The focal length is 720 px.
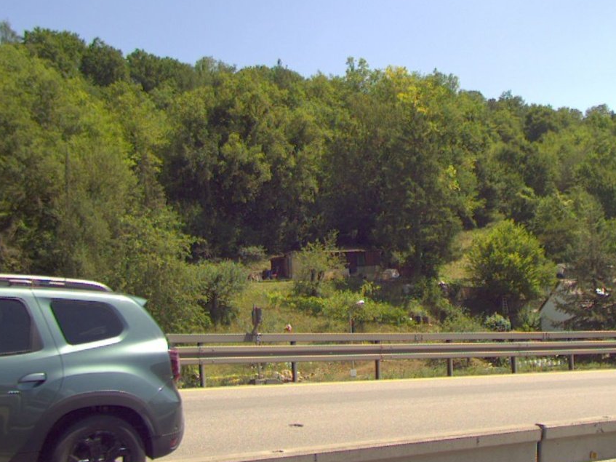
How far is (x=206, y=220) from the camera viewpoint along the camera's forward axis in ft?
242

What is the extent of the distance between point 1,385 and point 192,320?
1490mm

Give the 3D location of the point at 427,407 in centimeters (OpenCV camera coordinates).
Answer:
(166, 238, 985)

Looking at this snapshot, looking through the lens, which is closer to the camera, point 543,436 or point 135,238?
point 543,436

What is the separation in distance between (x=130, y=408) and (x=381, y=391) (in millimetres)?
6738

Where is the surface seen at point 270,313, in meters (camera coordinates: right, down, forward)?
(-2.97, 6.22, 55.74)

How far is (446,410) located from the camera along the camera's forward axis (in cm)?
950

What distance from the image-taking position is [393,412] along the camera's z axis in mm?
9276

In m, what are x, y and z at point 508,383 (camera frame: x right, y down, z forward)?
(3.64, 2.66, 12.85)

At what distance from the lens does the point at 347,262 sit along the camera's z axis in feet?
247

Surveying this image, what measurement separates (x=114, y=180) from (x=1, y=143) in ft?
26.6

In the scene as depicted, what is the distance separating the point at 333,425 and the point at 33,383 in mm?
4298

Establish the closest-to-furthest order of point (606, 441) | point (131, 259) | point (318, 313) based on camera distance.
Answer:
point (606, 441) → point (131, 259) → point (318, 313)

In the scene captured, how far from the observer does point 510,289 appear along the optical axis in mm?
74424

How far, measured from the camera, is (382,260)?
3153 inches

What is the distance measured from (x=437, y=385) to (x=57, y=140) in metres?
49.0

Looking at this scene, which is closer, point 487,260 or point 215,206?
point 487,260

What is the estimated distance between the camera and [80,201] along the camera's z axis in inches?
1883

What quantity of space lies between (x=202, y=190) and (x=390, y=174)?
20.1 meters

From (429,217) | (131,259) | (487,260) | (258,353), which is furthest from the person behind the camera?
(429,217)

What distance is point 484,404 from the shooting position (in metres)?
10.1

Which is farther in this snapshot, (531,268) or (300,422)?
(531,268)

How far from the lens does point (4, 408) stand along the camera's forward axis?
471 centimetres
